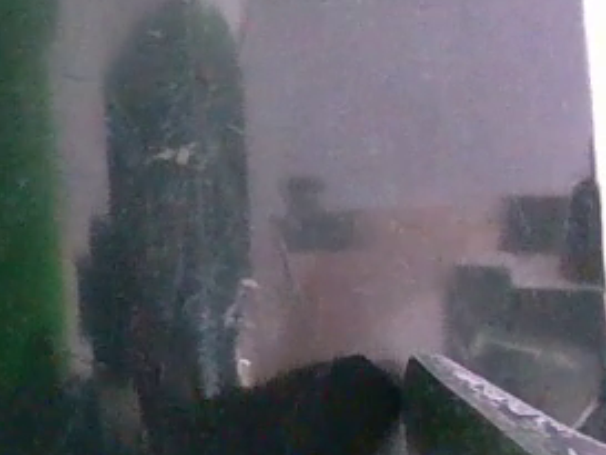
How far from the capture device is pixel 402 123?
0.513ft

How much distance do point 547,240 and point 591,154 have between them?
35 mm

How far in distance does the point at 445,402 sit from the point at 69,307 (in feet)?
0.158

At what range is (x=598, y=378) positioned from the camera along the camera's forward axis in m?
0.228

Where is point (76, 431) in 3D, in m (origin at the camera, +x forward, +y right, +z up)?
(0.107, -0.026, -0.024)

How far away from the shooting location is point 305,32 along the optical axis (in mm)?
135

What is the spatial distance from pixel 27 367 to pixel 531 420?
2.32 inches

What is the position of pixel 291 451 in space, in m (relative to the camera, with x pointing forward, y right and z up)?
(0.124, -0.002, -0.029)

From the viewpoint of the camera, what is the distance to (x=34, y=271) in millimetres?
107

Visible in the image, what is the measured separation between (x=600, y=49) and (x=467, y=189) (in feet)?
1.919

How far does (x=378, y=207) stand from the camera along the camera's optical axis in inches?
5.84

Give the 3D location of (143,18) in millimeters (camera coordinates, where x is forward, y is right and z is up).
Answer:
(112, -19, 25)

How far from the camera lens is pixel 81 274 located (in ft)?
0.353

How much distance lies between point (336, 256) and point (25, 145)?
1.93 inches

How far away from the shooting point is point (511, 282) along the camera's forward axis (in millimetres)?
188

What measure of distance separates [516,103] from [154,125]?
102 mm

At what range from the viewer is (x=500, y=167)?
0.613ft

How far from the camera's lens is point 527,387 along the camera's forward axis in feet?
0.627
